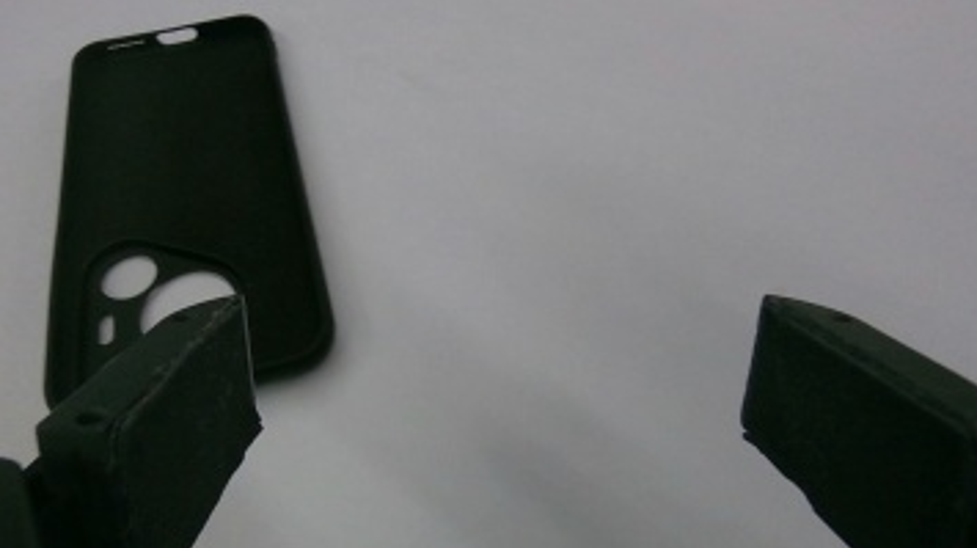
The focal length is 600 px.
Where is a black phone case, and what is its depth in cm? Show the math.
Position in the image: (180, 185)
Edges: (60, 220), (300, 191)
Apparent span = sqrt((300 - 60)^2 + (220 - 191)^2) = 242 px
Actual span: about 8.3 cm
Distance = focal length * actual span / apparent span = 600 * 8.3 / 242 = 20.6 cm
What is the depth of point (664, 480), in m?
0.16
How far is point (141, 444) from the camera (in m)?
0.07
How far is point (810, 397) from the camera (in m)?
0.08
